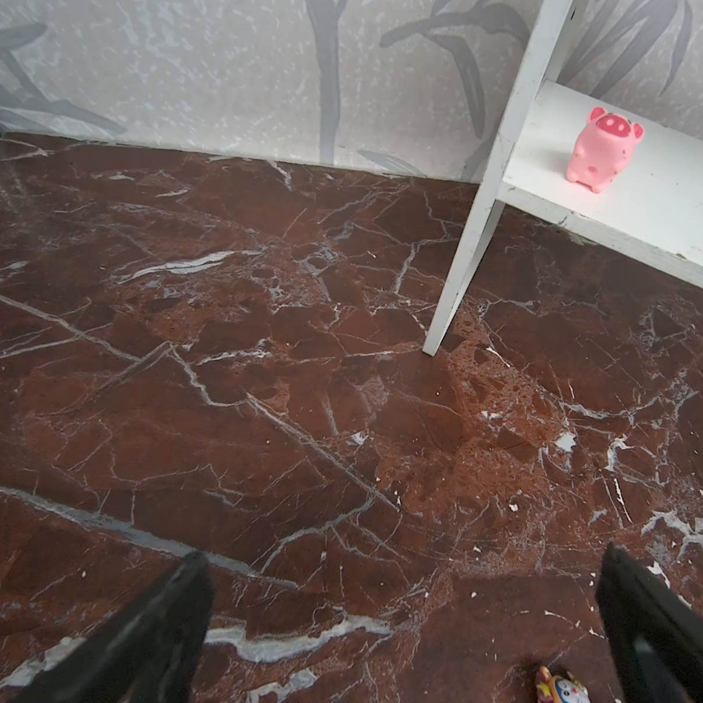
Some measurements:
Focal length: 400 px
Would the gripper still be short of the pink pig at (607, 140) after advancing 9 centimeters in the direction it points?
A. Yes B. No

A

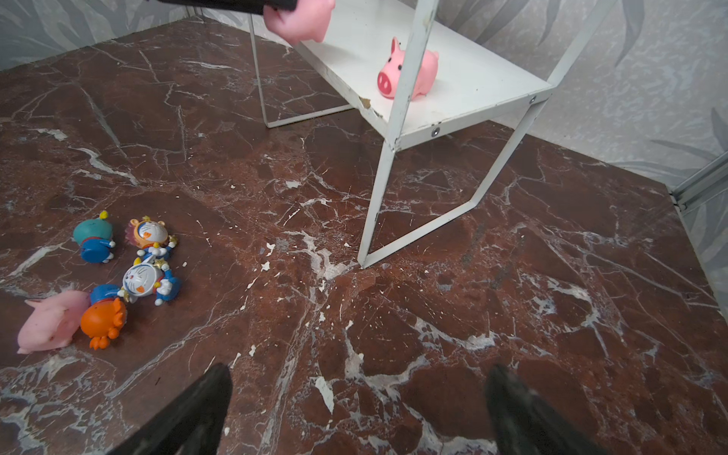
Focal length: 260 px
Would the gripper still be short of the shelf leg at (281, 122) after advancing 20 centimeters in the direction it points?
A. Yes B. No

A

